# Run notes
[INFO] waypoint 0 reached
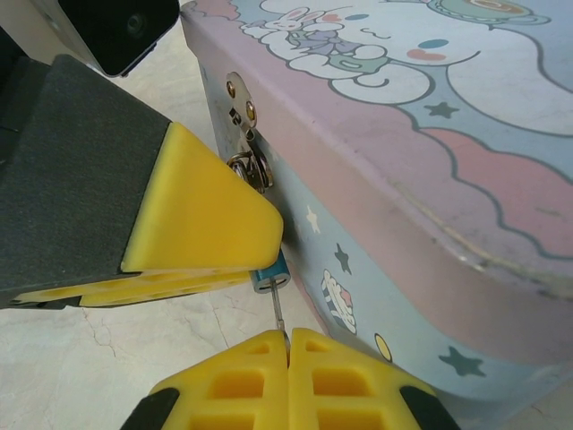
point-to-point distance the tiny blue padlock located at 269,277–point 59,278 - 2 inches
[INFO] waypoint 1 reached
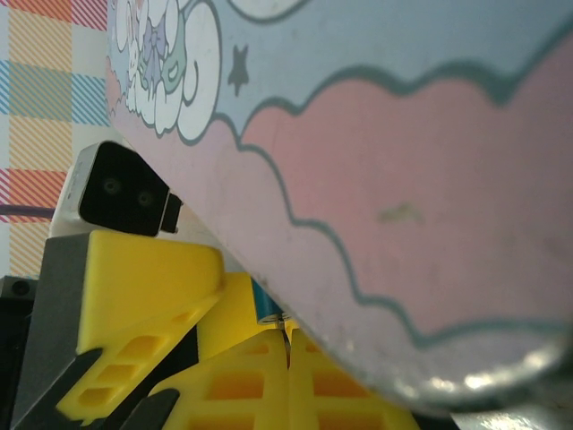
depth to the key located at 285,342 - 3 inches
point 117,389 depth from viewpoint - 4 inches
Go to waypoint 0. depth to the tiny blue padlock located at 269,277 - 4 inches
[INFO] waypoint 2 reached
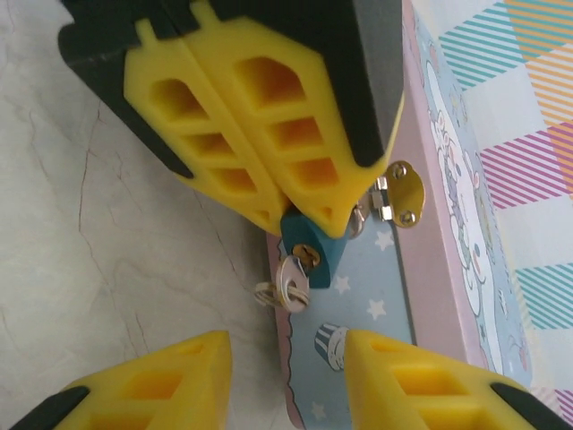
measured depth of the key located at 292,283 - 4 inches
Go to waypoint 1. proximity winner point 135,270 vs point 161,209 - Point 135,270
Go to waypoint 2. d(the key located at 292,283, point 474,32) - 21 inches
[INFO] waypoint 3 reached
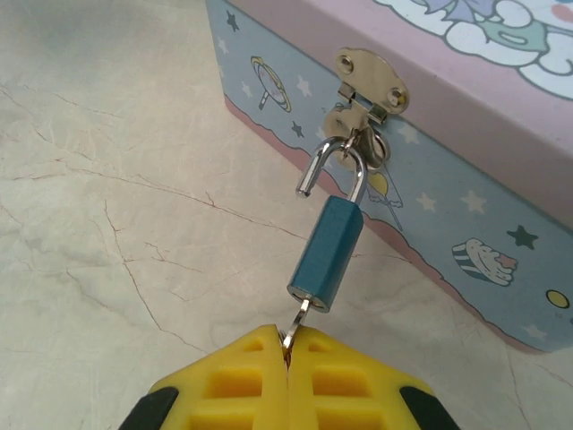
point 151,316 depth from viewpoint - 5 inches
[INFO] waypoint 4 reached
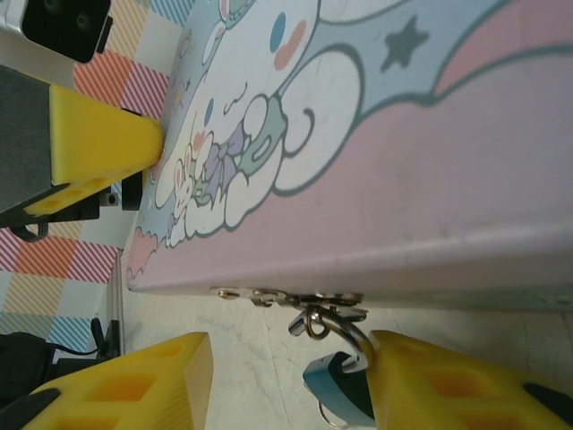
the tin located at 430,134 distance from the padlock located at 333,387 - 3 inches
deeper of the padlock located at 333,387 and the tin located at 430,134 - The padlock
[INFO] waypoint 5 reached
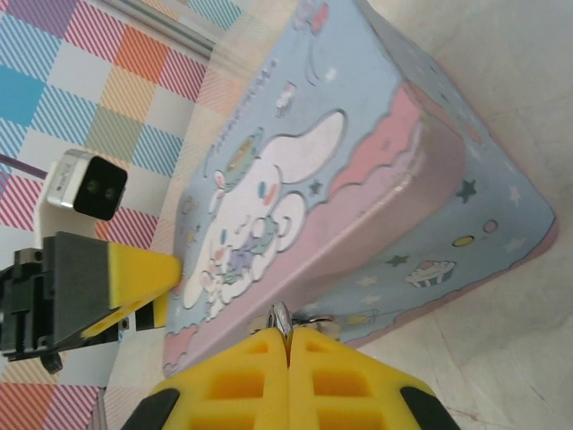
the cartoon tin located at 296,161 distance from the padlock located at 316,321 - 2 inches
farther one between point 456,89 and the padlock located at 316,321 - Point 456,89
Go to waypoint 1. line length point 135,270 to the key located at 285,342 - 2 inches
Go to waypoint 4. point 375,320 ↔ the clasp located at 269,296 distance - 3 inches
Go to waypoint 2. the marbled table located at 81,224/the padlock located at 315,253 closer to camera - The padlock
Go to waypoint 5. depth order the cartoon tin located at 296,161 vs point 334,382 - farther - The cartoon tin located at 296,161
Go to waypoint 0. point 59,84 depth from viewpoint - 3 inches
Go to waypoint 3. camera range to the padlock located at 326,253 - 3 inches
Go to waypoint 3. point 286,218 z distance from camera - 6 inches
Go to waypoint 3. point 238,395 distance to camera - 3 inches
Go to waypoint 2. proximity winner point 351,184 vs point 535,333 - Point 351,184
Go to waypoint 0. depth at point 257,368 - 3 inches
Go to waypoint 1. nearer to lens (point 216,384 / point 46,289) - Point 216,384
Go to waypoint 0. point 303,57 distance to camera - 3 inches
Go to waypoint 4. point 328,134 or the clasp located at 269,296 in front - Point 328,134
